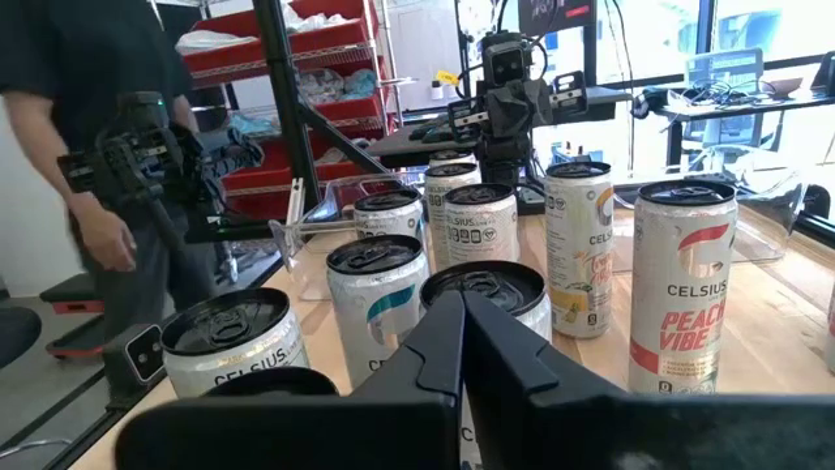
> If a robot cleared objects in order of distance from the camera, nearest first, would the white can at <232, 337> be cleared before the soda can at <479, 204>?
yes
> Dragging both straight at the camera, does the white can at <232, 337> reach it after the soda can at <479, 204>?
no
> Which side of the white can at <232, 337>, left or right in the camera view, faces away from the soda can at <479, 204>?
left
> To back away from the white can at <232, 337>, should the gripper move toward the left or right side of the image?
right
